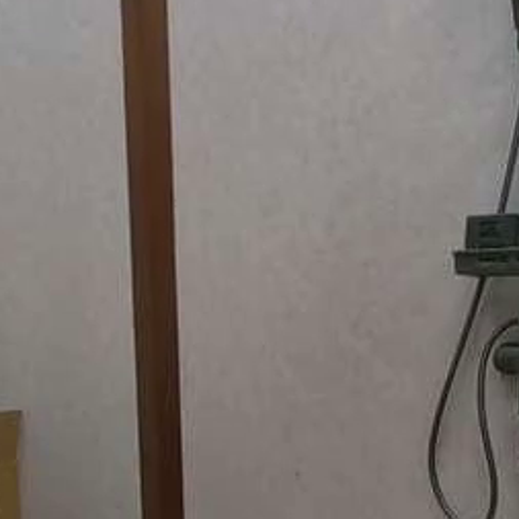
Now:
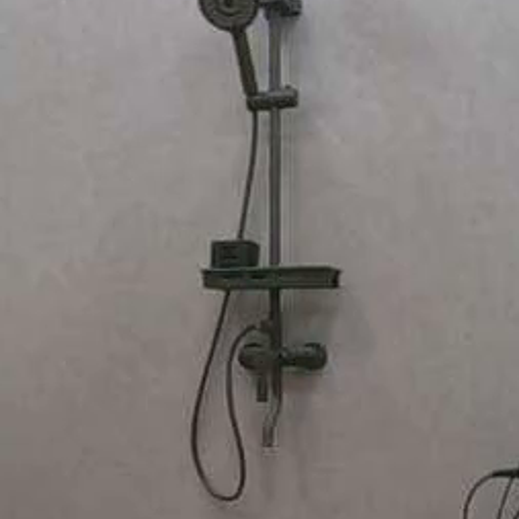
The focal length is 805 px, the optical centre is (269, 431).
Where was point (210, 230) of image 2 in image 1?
[462, 204]
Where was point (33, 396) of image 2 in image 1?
[248, 398]
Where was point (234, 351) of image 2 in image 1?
[489, 351]
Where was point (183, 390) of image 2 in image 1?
[421, 397]
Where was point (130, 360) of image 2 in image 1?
[359, 359]
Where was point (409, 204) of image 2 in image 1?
out of view
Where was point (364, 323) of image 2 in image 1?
out of view
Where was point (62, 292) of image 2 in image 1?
[284, 280]
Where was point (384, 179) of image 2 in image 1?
out of view
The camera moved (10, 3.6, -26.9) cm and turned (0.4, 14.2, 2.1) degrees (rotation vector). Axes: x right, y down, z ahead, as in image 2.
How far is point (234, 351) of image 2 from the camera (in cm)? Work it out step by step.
Match in image 1: (489, 351)
Lens distortion: small
Corrected for the turn = (489, 351) rotated by (-0.4, -14.2, -2.1) degrees = (281, 355)
Parallax in x = 281 - 234 = 47 px
Pixels from centre = 281 - 269 = 12 px
Depth = (focal length · move right - pixels from centre · move ahead) / parallax = (805 · 10 - 12 · (-26.9)) / 47 = (8050 - (-322.8)) / 47 = 8372.8 / 47 = 178.1 cm
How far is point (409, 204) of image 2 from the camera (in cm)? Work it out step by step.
Match in image 1: out of view, so can't triangulate
Estimated depth ≈ 162.6 cm
